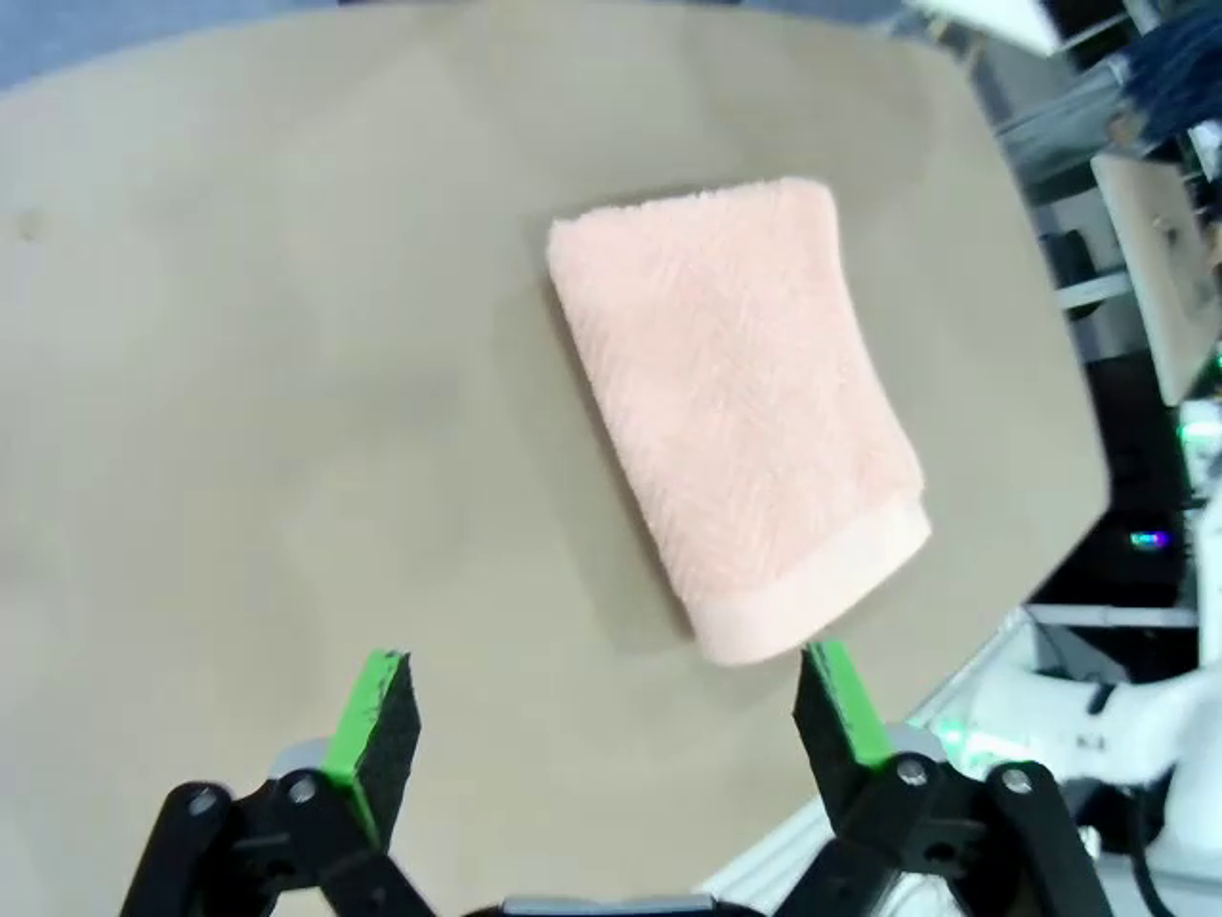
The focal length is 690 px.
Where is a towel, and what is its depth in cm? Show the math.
Pixel: (766, 453)
Opposite edges: (679, 200), (822, 627)
Size in pixels = sqrt((822 - 679)**2 + (627 - 200)**2) = 450 px
Real size ~ 25.6 cm
Depth = focal length * real size / size in pixels = 690 * 25.6 / 450 = 39.3 cm
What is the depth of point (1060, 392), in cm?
67.5
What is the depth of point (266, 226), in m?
0.319
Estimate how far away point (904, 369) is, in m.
0.533
